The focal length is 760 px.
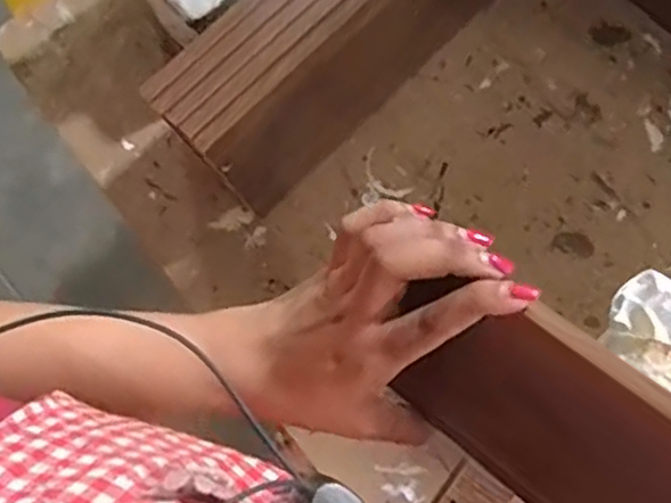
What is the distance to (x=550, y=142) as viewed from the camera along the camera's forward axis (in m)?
0.598

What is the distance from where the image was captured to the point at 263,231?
60.3 cm

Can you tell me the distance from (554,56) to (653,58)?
0.081 metres

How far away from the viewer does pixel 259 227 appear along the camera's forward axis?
606 millimetres

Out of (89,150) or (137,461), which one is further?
(89,150)

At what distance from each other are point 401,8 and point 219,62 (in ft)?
0.447

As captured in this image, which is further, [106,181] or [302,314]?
[106,181]

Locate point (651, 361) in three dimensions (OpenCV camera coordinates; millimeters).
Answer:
(145, 50, 335)

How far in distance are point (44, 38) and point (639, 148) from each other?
19.51 inches

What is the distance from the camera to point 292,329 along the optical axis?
0.386 metres

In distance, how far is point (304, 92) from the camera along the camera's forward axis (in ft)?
1.703

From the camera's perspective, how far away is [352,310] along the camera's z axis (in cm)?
35.7

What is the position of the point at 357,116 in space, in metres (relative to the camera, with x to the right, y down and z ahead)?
(0.018, -0.106, 0.594)

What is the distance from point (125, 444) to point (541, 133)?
0.434 m

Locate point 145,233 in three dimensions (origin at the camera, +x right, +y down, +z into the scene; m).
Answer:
(-0.147, -0.014, 0.610)

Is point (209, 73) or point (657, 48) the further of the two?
point (657, 48)

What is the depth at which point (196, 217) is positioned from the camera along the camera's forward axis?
1.998 feet

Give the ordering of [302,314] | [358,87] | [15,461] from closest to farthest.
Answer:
[15,461] → [302,314] → [358,87]

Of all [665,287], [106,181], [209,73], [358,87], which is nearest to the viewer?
[665,287]

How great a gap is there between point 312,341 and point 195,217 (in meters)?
0.264

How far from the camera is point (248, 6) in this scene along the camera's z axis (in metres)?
0.515

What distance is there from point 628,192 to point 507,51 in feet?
0.511

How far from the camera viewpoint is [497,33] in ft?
2.049
